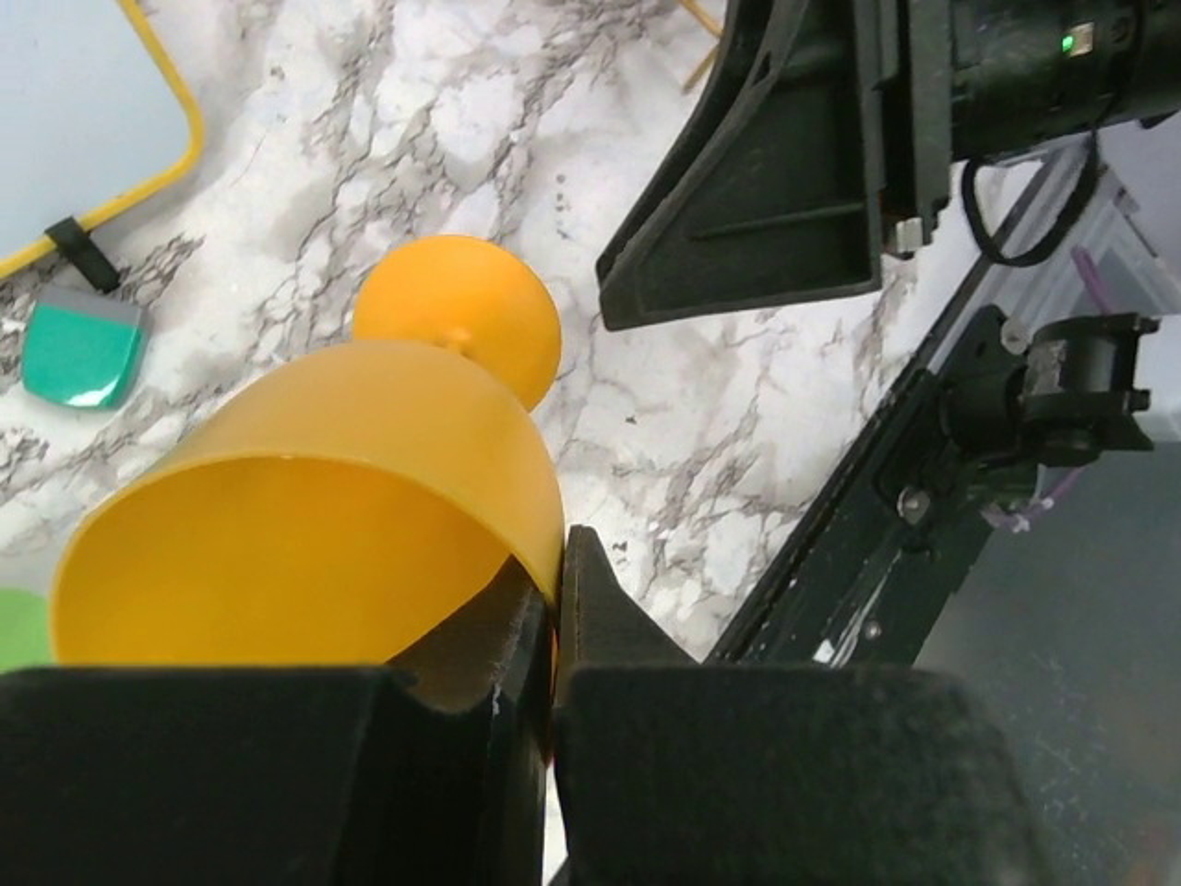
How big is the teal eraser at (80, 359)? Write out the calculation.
Actual span ~ 5.2 cm
Edge pixels: (71, 404), (94, 294)
Apparent span = sqrt((94 - 71)**2 + (404 - 294)**2) = 112 px
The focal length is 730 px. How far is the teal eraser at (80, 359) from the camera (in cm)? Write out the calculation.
Depth = focal length * actual span / apparent span = 730 * 5.2 / 112 = 33.9 cm
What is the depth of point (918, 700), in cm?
3.3
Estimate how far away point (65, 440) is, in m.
0.339
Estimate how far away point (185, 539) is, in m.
0.138
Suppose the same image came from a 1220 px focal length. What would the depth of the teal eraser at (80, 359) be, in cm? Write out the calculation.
Depth = focal length * actual span / apparent span = 1220 * 5.2 / 112 = 56.6 cm
